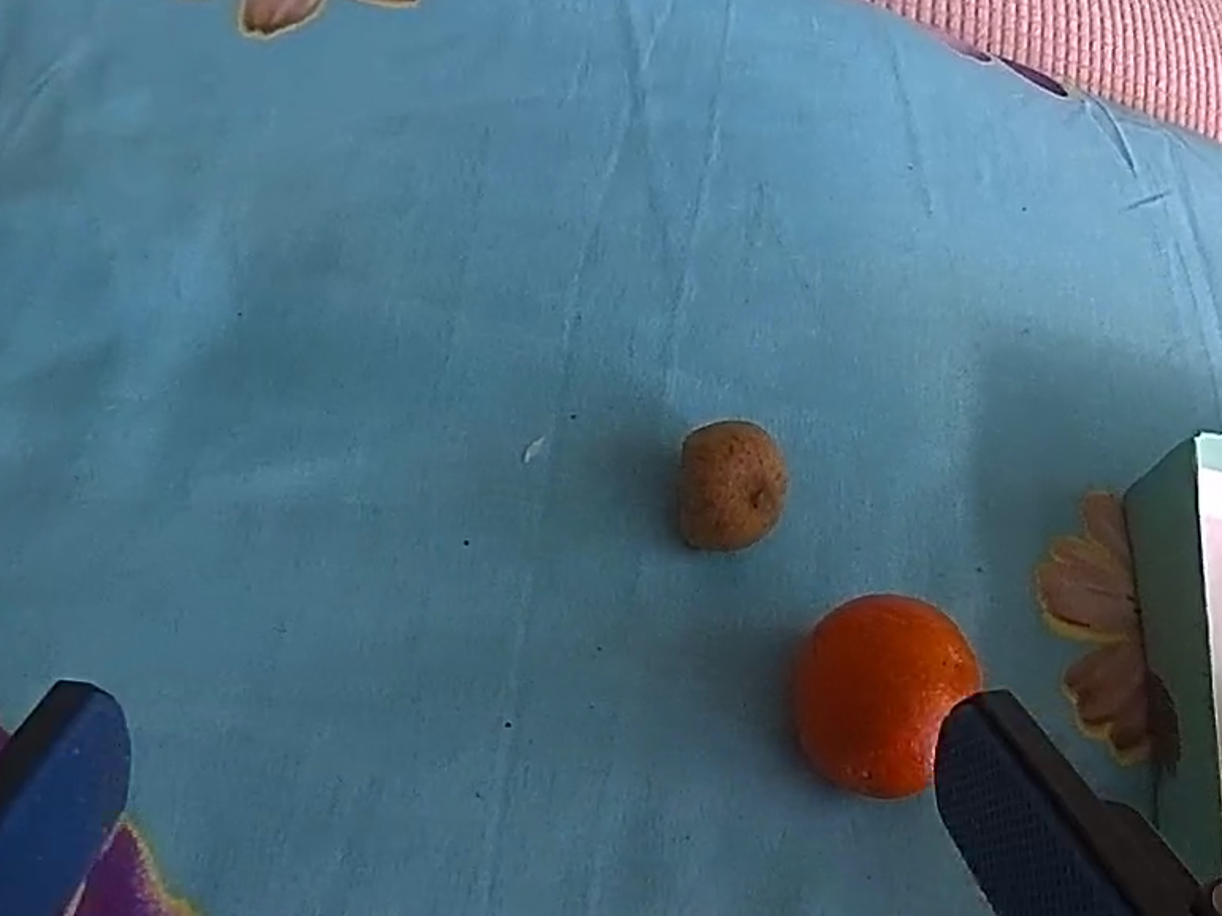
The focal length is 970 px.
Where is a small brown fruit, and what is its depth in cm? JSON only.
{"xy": [728, 485], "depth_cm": 18.8}
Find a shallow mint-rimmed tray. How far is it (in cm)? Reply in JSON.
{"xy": [1181, 557], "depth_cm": 18.6}
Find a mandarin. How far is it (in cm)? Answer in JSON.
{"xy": [880, 691], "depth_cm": 15.8}
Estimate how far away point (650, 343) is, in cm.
22.3
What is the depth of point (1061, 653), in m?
0.197
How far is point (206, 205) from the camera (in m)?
0.225
